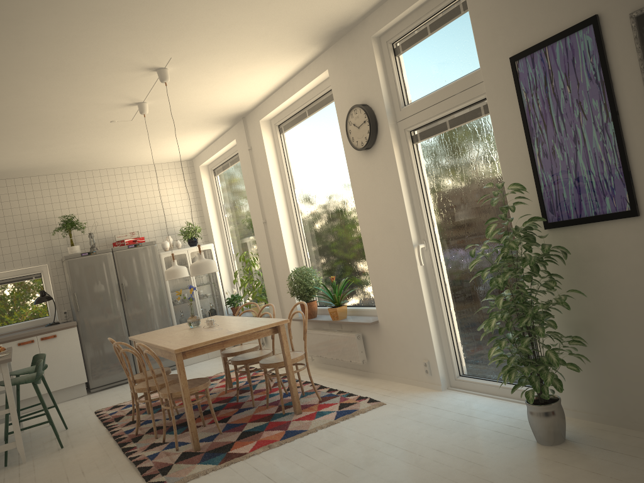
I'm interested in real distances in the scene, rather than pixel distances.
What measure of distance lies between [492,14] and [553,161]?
950 millimetres

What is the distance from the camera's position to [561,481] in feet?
8.33

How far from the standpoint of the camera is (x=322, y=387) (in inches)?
197

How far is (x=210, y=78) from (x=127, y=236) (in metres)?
3.29

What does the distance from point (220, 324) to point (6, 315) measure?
3.97m

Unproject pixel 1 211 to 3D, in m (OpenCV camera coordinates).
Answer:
(-4.11, -0.33, 7.15)

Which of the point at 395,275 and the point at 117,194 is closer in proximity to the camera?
the point at 395,275

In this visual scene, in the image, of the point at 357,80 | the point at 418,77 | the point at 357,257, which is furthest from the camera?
the point at 357,257

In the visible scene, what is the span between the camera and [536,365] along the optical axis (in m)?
2.95

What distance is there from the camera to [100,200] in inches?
304

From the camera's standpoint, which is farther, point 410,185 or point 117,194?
point 117,194

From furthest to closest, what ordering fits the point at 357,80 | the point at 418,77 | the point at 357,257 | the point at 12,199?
the point at 12,199 → the point at 357,257 → the point at 357,80 → the point at 418,77

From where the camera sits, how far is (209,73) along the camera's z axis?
188 inches

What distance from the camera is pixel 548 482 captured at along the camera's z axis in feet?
8.39

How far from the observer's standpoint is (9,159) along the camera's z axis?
6.27m

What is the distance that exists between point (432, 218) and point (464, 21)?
4.52 feet

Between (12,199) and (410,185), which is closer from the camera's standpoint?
(410,185)

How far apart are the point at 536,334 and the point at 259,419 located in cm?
233

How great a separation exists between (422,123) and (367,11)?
3.08ft

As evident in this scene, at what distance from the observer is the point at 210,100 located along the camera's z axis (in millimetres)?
5571

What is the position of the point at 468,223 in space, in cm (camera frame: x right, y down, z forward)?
(102, -10, 386)

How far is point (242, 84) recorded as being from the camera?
5.27 metres

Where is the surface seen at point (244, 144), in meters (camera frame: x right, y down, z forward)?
(-0.92, -1.10, 6.64)
